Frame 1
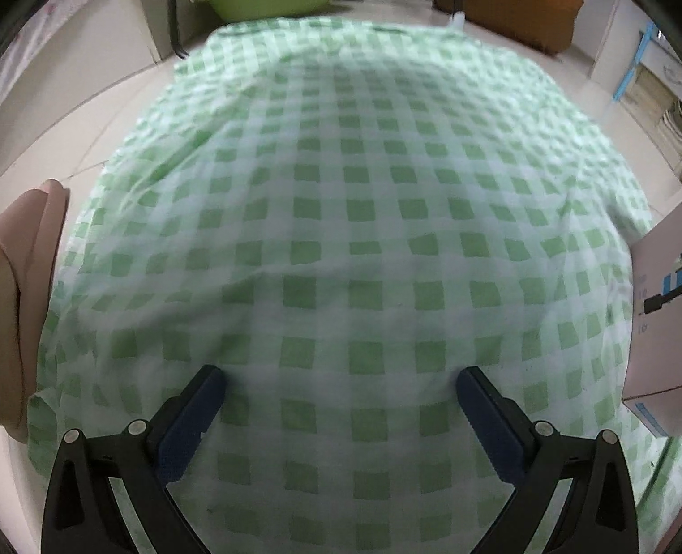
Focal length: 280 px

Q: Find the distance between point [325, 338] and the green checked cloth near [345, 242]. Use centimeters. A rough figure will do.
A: 4 cm
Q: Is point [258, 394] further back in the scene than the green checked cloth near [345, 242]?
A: no
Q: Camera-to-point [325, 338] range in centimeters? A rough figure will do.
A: 10 cm
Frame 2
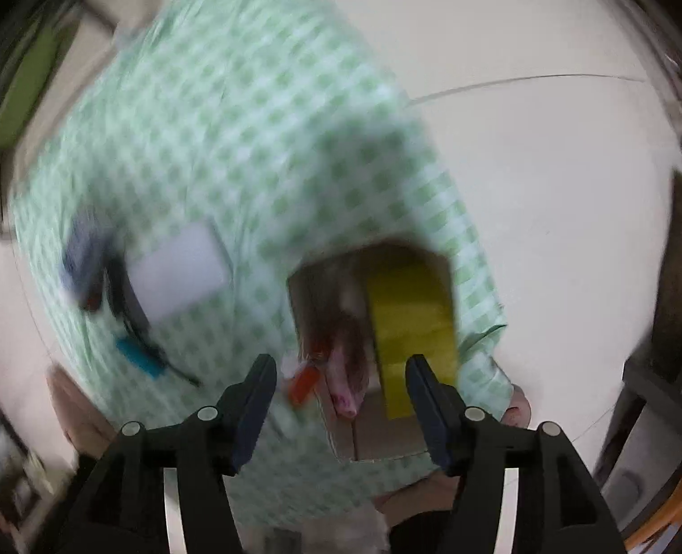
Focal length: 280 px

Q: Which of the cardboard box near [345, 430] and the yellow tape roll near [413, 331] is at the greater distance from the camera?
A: the cardboard box
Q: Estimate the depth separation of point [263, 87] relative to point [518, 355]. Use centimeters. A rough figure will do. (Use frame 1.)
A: 8 cm
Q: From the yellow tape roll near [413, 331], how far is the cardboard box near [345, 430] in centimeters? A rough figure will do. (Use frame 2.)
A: 12 cm
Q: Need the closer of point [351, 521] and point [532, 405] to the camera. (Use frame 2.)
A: point [532, 405]
